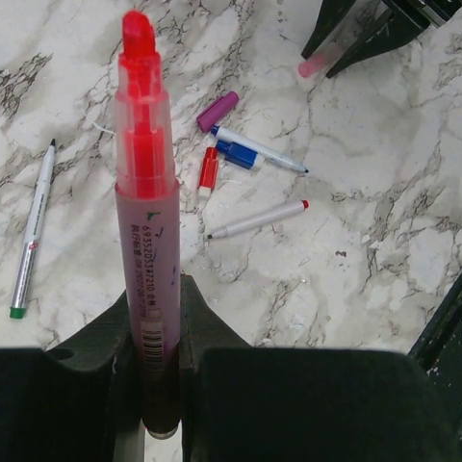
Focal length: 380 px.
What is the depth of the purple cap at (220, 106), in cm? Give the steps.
Actual size: about 4.2 cm
Edge pixels: (199, 126), (236, 93)
Size in the image = sqrt((236 - 199)^2 + (126 - 93)^2) = 50 px
Depth = focal length * actual size / size in the image = 380 * 4.2 / 50 = 31.9 cm
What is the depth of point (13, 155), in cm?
28.6
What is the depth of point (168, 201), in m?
0.063
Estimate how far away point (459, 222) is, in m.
0.326
